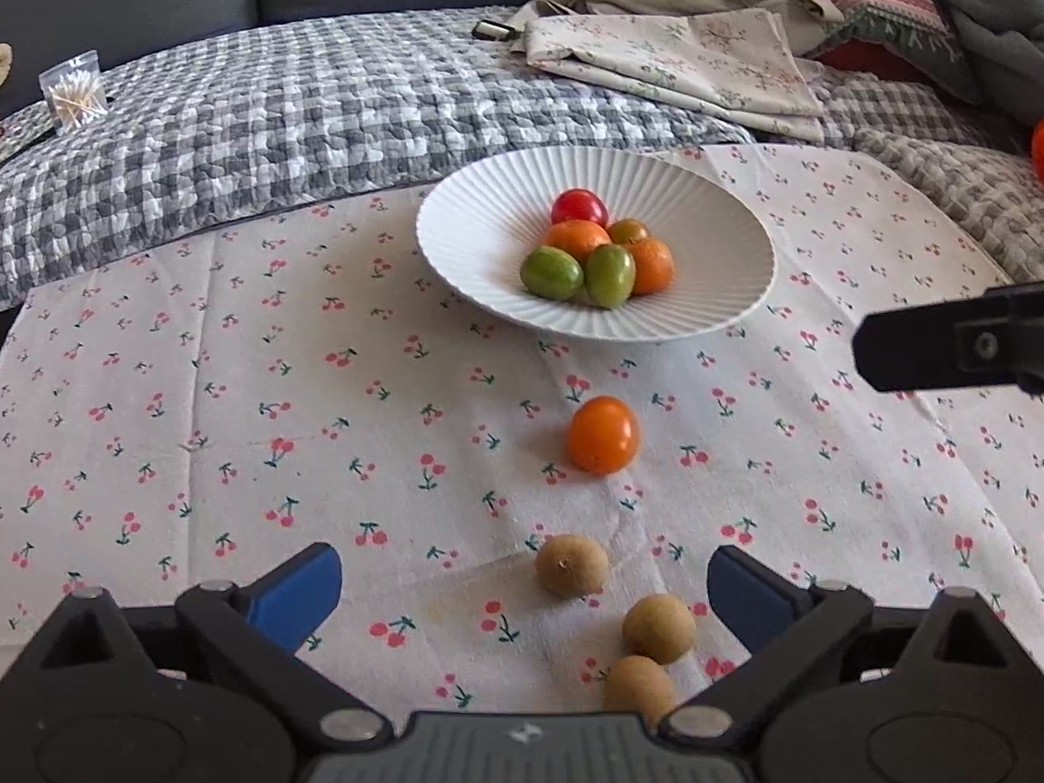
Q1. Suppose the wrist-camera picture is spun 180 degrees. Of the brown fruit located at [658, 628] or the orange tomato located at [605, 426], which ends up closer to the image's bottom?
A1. the orange tomato

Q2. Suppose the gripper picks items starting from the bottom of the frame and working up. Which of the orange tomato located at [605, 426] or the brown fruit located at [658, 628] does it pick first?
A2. the brown fruit

